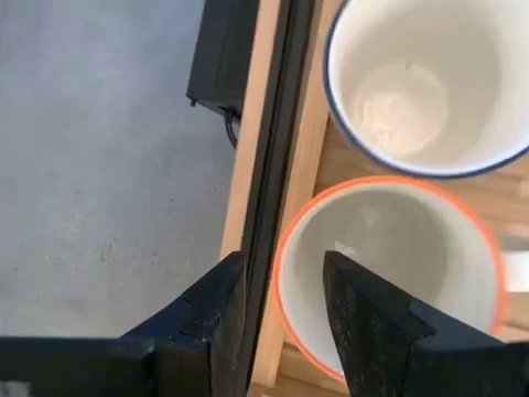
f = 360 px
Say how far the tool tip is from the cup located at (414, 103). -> 16.4 cm.
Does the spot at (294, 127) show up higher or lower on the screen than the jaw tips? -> Higher.
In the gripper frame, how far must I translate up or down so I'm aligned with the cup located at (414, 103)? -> 3.8 cm up.
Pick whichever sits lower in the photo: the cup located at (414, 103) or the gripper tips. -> The gripper tips.
